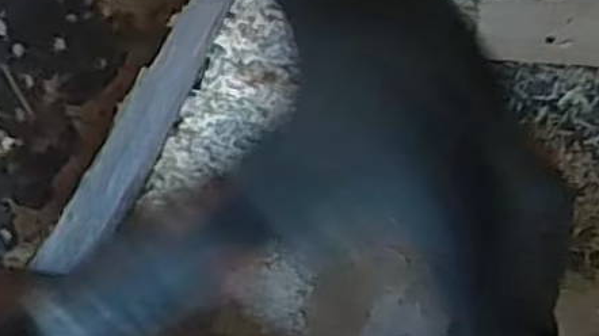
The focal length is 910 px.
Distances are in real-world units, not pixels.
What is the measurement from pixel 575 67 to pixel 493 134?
12.2 cm

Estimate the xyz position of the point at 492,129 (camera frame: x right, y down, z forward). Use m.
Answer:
(0.229, -0.046, 1.071)

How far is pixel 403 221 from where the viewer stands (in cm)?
105.4

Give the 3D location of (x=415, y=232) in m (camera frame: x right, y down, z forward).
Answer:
(0.133, 0.074, 1.045)

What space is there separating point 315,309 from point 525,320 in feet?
0.758

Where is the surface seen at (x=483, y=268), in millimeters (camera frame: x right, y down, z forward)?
(205, 112, 1015)

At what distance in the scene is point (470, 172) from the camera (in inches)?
42.93

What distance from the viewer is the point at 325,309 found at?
3.367ft

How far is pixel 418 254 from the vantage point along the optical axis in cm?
105.3

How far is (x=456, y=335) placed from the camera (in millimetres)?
1022

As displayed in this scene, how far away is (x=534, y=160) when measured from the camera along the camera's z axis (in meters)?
1.049

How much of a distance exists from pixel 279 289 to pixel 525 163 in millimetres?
318

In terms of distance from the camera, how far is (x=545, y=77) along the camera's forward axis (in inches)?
41.19

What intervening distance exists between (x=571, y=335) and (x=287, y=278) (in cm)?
34.0

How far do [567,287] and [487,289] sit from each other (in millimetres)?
126

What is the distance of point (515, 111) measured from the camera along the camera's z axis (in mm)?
1057

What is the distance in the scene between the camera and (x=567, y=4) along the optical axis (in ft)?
3.340
